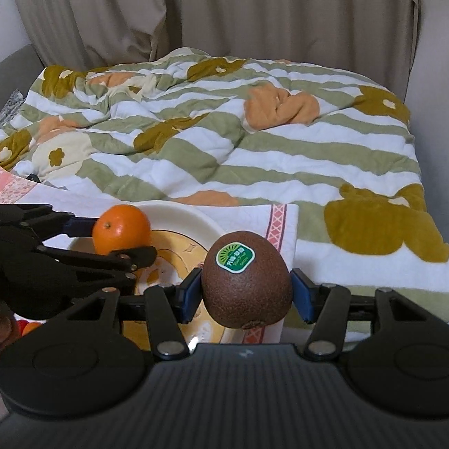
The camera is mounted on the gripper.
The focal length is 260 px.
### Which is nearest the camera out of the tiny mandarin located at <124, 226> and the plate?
The tiny mandarin.

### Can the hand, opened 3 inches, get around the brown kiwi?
Yes.

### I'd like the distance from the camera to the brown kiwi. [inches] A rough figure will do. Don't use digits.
Four inches.

